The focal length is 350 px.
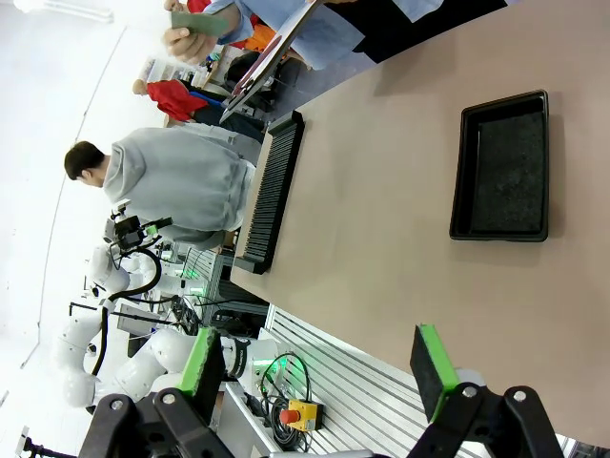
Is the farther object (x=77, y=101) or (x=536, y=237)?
(x=77, y=101)

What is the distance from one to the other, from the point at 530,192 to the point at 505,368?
20.9 cm

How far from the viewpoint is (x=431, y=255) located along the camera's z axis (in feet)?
1.57

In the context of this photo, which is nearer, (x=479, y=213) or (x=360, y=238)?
(x=479, y=213)

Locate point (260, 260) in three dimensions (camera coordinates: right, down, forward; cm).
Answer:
(-12.7, 6.5, 95.2)

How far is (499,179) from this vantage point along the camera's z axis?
38.7 centimetres

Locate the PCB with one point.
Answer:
(200,21)

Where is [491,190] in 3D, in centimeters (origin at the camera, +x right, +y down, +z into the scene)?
(24.0, -6.0, 39.7)

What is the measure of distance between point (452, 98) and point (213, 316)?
1933 mm

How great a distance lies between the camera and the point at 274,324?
117.6 cm

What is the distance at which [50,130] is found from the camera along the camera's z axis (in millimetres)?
3988

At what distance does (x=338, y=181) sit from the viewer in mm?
747

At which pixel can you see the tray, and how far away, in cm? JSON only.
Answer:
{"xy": [502, 167], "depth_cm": 38.5}

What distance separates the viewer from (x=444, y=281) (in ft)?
1.46

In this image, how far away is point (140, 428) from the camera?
3.59 inches

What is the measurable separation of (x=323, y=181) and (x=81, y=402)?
0.90 metres

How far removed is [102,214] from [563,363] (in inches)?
213.86

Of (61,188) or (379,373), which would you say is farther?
(61,188)

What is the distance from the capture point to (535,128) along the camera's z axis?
13.64 inches
